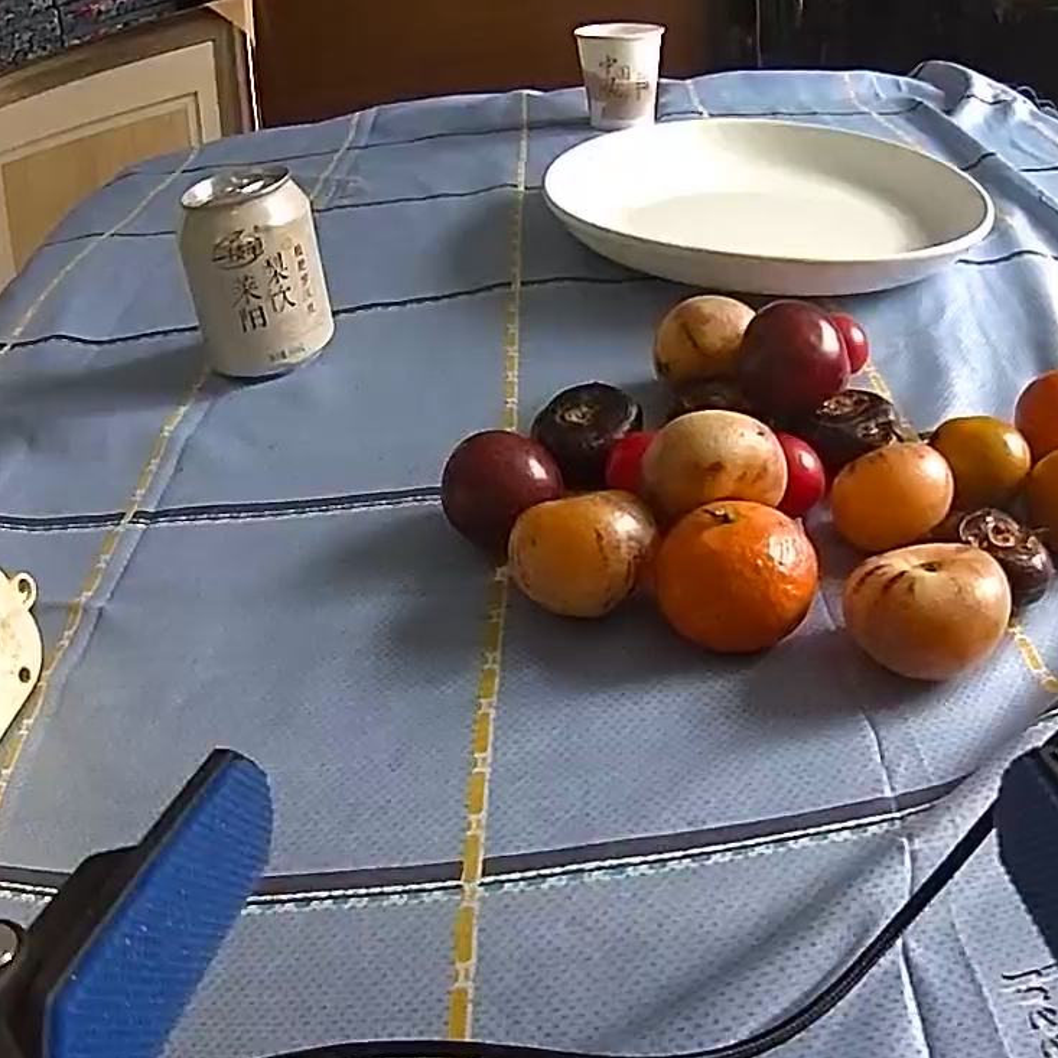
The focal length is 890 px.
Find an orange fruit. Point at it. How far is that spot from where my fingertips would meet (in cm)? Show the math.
Where the fingertips would meet: pixel (631, 744), depth ≈ 13.1 cm
Orange fruit: pixel (736, 567), depth ≈ 24.1 cm
Ahead = object depth - fingertip depth = 24.1 - 13.1 = 11.0 cm
Right of the fingertips ≈ 2.8 cm
Down from the fingertips ≈ -2.0 cm
Straight-line distance = √(ahead² + right² + down²) = √(11.0² + 2.8² + (-2.0)²) = 11.5 cm
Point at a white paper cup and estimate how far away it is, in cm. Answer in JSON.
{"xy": [617, 52], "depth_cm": 64.4}
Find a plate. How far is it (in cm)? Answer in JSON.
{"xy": [793, 210], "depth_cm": 52.5}
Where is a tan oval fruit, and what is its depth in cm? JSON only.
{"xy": [930, 612], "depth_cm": 22.5}
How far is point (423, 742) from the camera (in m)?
0.23
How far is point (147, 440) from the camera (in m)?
0.36
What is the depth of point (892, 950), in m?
0.16
